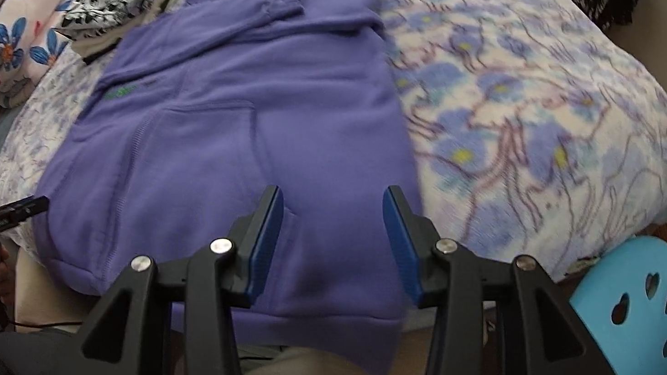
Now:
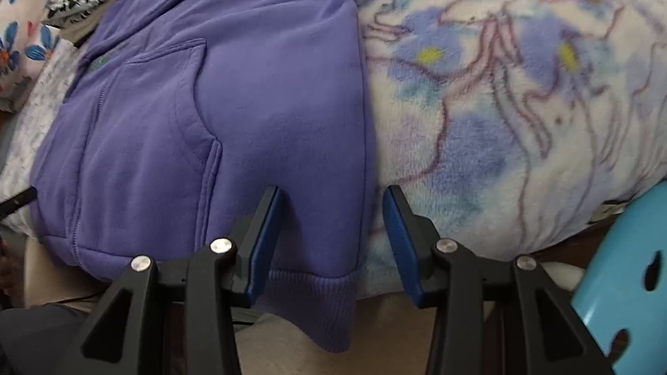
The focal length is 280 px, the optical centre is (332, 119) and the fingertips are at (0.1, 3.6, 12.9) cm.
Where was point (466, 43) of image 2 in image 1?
[489, 147]
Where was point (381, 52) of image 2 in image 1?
[424, 148]
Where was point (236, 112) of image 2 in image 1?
[310, 190]
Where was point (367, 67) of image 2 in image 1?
[413, 160]
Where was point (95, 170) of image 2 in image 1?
[141, 217]
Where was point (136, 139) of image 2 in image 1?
[195, 197]
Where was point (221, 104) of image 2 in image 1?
[292, 179]
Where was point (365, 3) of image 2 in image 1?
[401, 92]
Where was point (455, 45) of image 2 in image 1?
[481, 149]
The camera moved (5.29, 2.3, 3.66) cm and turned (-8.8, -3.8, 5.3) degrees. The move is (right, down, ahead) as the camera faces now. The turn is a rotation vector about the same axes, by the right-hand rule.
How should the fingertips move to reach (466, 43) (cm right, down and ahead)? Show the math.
In image 1: (489, 147)
Lens distortion: too large to triangulate
Estimated depth ≈ 13.5 cm
Right of the camera ≈ 7.2 cm
Down from the camera ≈ -4.1 cm
From the fingertips = (right, down, depth) - fingertips = (7.2, -4.1, 13.5) - (0.1, 3.6, 12.9) = (7.1, -7.7, 0.6) cm
Would closing now pinch that exact spot? no
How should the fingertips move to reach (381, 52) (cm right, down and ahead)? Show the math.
In image 1: (424, 148)
Lens distortion: small
Corrected for the turn = (424, 148) rotated by (8.8, 3.8, -5.3) degrees = (445, 95)
Shift in x = 445 - 381 = 64 px
Pixels from centre = 445 - 332 = 113 px
Depth = (focal length × move right - pixels from centre × move ahead) / shift = (280 × 5.29 - 113 × 3.66) / 64 = (1481.2 - 413.58) / 64 = 1067.62 / 64 = 16.7 cm
Right of the camera = (x - centre x) × depth / focal length = (381 - 332) × 16.7 / 280 = 2.9 cm
Down from the camera = (y - centre y) × depth / focal length = (52 - 119) × 16.7 / 280 = -4.0 cm
From the fingertips = (right, down, depth) - fingertips = (2.9, -4.0, 16.7) - (0.1, 3.6, 12.9) = (2.8, -7.6, 3.8) cm
Would closing now pinch that exact spot? no
